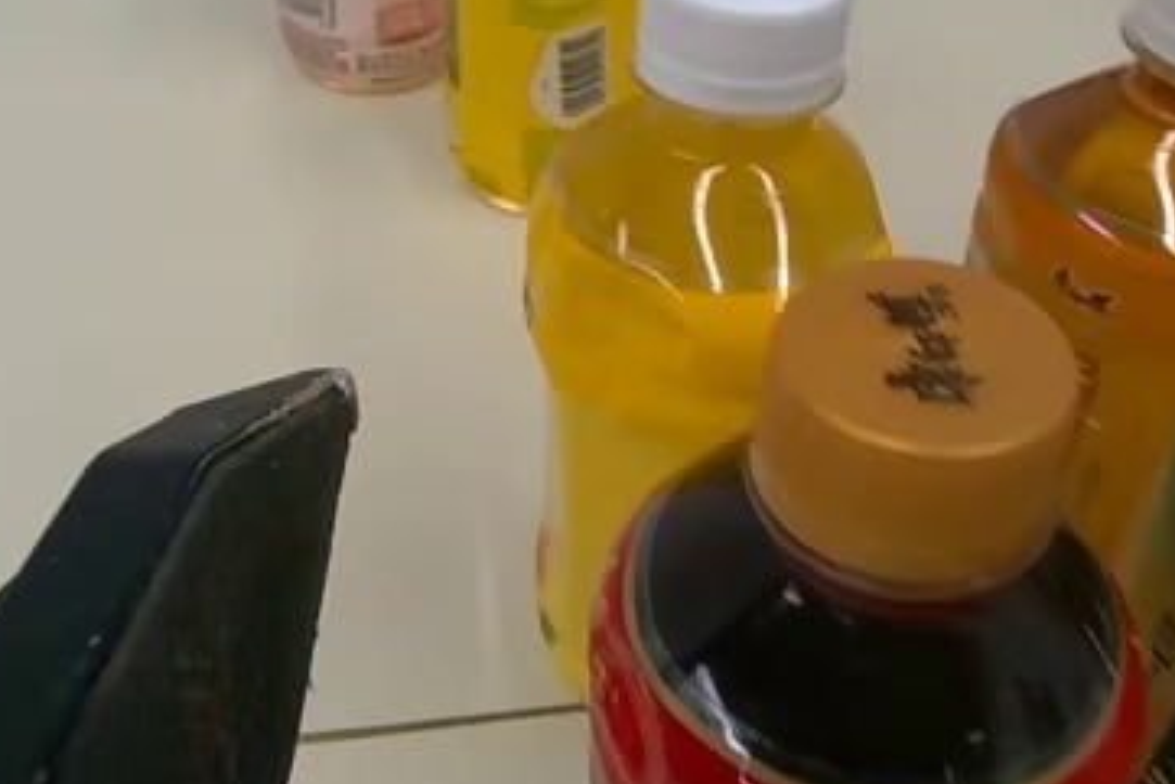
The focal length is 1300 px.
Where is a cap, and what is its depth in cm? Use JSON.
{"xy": [912, 440], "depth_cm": 11.1}
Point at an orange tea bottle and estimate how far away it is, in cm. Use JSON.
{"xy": [1173, 206], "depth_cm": 19.8}
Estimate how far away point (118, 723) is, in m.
0.062
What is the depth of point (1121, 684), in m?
0.134
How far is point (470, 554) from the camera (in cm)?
29.0
